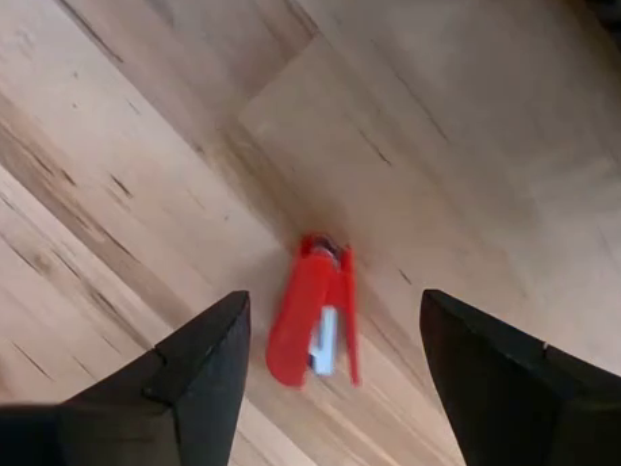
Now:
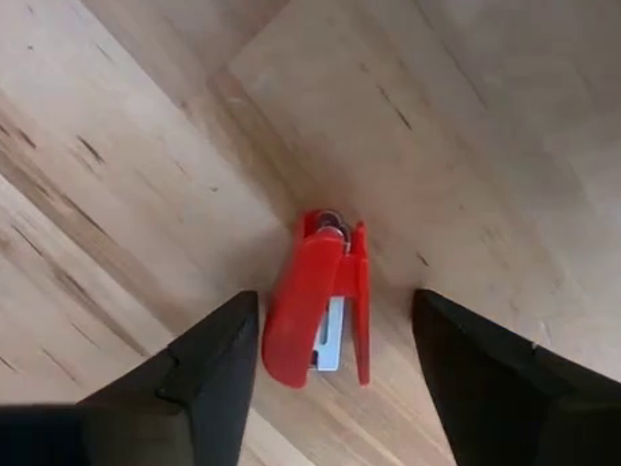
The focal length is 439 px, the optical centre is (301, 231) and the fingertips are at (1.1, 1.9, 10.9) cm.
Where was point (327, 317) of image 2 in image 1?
[321, 325]
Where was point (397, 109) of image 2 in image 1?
[377, 150]
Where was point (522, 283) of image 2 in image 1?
[492, 295]
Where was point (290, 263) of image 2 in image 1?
[289, 280]
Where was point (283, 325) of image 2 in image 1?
[284, 333]
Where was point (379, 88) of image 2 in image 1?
[361, 133]
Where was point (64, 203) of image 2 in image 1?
[98, 232]
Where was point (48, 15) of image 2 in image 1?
[89, 79]
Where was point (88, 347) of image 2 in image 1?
[115, 356]
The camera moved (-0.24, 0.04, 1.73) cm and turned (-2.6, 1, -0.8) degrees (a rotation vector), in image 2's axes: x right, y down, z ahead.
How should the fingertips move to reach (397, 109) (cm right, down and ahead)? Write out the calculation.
Same point in image 1: (377, 150)
Lens distortion: small
Corrected for the turn = (377, 150) rotated by (2.6, -1, 0.8) degrees = (371, 131)
Disparity in x = 371 − 397 = -26 px
Pixels from centre = 371 − 301 = 70 px
Depth = (focal length × move right − pixels from centre × move ahead) ÷ disparity = (439 × (-0.24) − 70 × 1.73) ÷ (-26) = (-105.36 − 121.1) ÷ (-26) = -226.46 ÷ (-26) = 8.7 cm
Right of the camera = (x − centre x) × depth ÷ focal length = (397 − 301) × 8.7 ÷ 439 = 1.9 cm
Down from the camera = (y − centre y) × depth ÷ focal length = (109 − 231) × 8.7 ÷ 439 = -2.4 cm
From the fingertips = (right, down, depth) − fingertips = (1.9, -2.4, 8.7) − (1.1, 1.9, 10.9) = (0.8, -4.3, -2.2) cm
Would closing now pinch that exact spot? no
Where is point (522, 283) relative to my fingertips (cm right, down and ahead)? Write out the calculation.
Same point in image 1: (492, 295)
Lens distortion: small
Corrected for the turn = (492, 295) rotated by (2.6, -1, 0.8) degrees = (481, 277)
Disparity in x = 481 − 522 = -41 px
Pixels from centre = 481 − 301 = 180 px
Depth = (focal length × move right − pixels from centre × move ahead) ÷ disparity = (439 × (-0.24) − 180 × 1.73) ÷ (-41) = (-105.36 − 311.4) ÷ (-41) = -416.76 ÷ (-41) = 10.2 cm
Right of the camera = (x − centre x) × depth ÷ focal length = (522 − 301) × 10.2 ÷ 439 = 5.1 cm
Down from the camera = (y − centre y) × depth ÷ focal length = (283 − 231) × 10.2 ÷ 439 = 1.2 cm
From the fingertips = (right, down, depth) − fingertips = (5.1, 1.2, 10.2) − (1.1, 1.9, 10.9) = (4.0, -0.7, -0.7) cm
Would closing now pinch that exact spot? maybe
